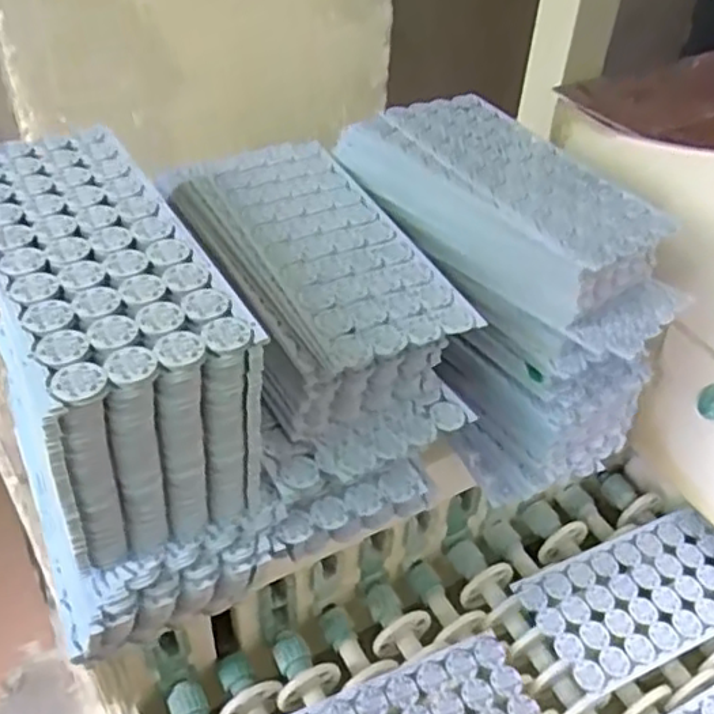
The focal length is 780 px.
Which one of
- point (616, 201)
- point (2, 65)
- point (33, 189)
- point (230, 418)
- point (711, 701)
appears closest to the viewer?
point (230, 418)

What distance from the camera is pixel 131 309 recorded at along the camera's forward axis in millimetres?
299

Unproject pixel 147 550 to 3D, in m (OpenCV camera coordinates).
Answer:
(-0.092, 0.084, 0.341)

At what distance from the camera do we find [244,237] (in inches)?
16.50

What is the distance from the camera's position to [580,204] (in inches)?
16.83

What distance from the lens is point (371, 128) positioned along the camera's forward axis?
1.624 feet

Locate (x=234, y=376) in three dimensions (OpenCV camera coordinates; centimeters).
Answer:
(-4.7, 0.7, 29.4)

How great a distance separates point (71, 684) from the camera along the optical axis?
1.404m

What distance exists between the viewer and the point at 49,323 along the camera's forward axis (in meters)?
0.290

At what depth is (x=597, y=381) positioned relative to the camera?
0.446 metres

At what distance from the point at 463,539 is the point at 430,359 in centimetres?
21.7

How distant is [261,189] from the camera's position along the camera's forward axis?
1.500ft

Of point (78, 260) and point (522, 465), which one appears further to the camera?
point (522, 465)

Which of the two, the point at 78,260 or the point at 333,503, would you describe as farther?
the point at 333,503

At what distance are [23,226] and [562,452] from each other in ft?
1.036

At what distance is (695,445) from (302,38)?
0.477 metres

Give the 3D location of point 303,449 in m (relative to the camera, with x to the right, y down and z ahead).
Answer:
(-0.026, 0.045, 0.377)

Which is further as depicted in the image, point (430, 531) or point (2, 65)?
point (2, 65)

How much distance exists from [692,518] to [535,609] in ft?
0.487

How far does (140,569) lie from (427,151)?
0.285 m

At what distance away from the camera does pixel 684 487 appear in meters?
0.582

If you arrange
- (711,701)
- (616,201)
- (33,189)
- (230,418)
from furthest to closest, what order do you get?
(711,701)
(616,201)
(33,189)
(230,418)

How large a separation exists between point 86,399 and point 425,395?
0.191m
